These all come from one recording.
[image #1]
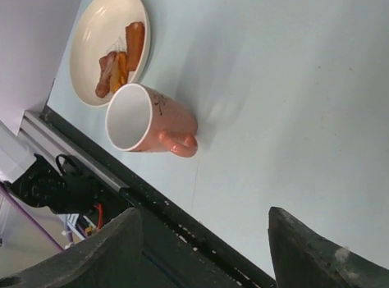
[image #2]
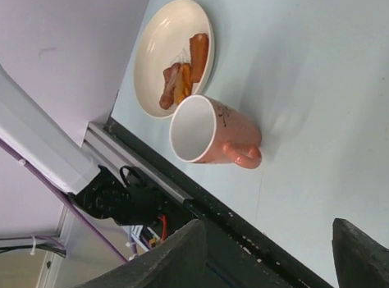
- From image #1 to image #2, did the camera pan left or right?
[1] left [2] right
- 1
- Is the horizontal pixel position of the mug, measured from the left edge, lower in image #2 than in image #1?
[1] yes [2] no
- 2
